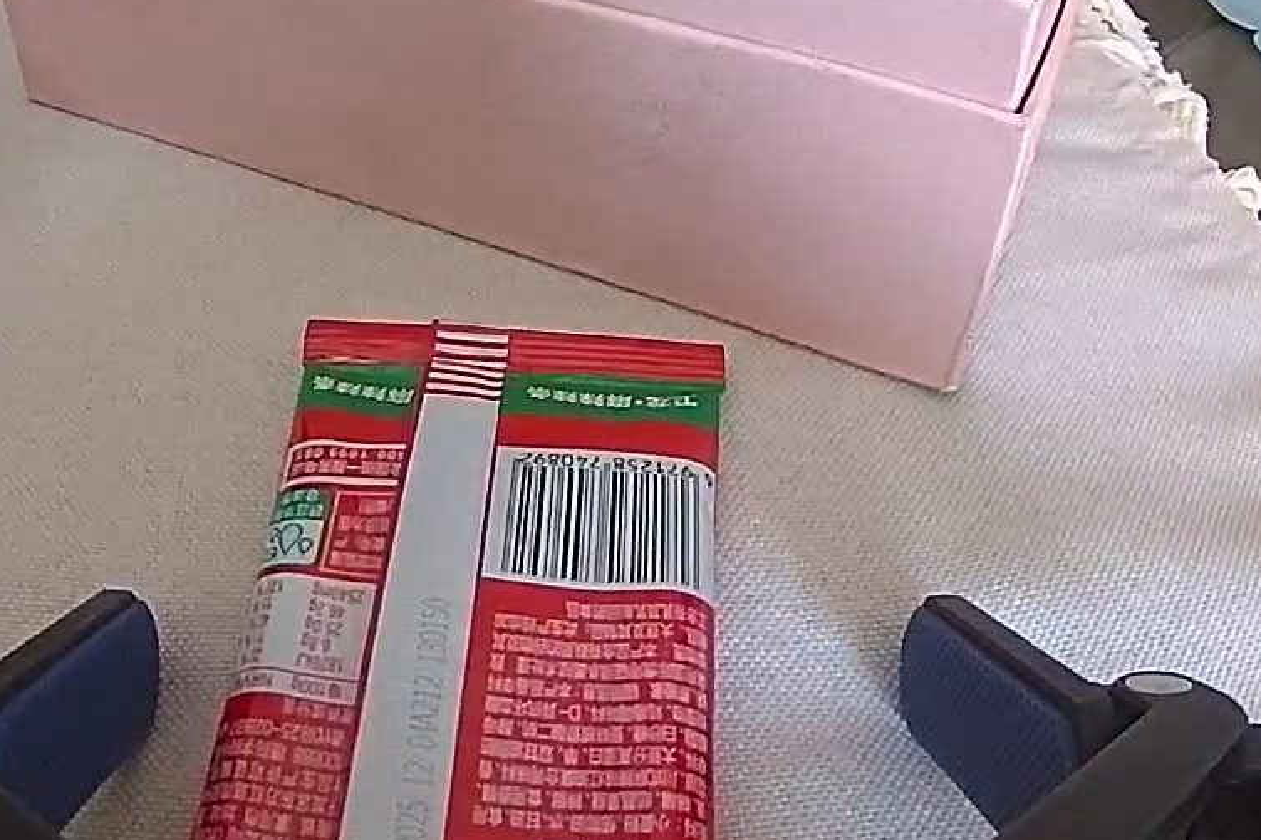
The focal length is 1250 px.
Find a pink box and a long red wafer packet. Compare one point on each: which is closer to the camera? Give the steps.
Pink box: pixel (782, 136), depth ≈ 17.1 cm
Long red wafer packet: pixel (467, 726), depth ≈ 13.7 cm
Depths: 13.7 < 17.1
Answer: long red wafer packet
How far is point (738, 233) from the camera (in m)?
0.184
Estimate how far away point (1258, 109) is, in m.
0.447
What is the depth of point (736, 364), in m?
0.190
